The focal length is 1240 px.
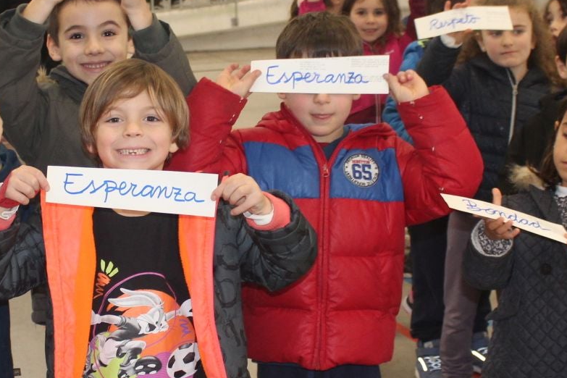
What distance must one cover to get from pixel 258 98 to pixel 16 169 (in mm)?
8995

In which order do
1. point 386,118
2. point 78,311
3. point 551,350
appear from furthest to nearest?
point 386,118, point 551,350, point 78,311

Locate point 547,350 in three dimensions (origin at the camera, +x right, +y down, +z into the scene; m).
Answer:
(0.65, 0.40, 3.11)

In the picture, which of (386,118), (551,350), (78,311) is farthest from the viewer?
(386,118)

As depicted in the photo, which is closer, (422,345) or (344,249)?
(344,249)

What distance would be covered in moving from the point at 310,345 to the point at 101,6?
1.09m

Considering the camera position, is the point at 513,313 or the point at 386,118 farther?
the point at 386,118

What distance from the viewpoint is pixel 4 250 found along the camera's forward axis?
260 centimetres

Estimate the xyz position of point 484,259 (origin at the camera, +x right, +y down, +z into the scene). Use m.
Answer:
(0.50, 0.17, 3.10)

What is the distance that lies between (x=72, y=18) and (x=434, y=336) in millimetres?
2114

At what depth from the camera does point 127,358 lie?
2.63 meters

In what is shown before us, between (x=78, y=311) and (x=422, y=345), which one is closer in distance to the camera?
(x=78, y=311)

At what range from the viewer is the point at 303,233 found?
2.72 m

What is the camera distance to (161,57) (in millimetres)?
3287

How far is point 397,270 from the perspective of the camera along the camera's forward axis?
3.11 meters

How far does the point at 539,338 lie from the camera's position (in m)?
3.13

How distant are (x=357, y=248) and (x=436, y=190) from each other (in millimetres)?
241

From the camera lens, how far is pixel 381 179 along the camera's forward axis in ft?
10.1

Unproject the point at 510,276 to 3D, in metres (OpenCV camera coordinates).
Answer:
(0.57, 0.22, 3.17)

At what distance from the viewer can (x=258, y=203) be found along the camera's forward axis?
8.57 ft

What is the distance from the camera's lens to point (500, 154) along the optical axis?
439 centimetres

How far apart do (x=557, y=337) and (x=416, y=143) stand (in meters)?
0.60

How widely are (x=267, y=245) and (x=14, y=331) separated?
2.98m
